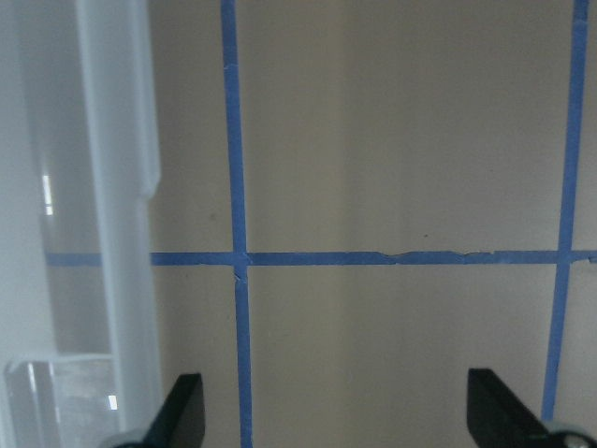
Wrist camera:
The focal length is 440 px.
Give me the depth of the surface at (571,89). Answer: It's roughly 11.5 in from the lens.
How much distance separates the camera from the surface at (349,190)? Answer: About 12.2 in from the camera.
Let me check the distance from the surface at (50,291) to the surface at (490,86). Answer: Roughly 13.9 in.
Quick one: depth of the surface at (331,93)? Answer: 11.7 in from the camera.
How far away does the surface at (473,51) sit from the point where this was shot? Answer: The camera is 11.4 in from the surface at (473,51).
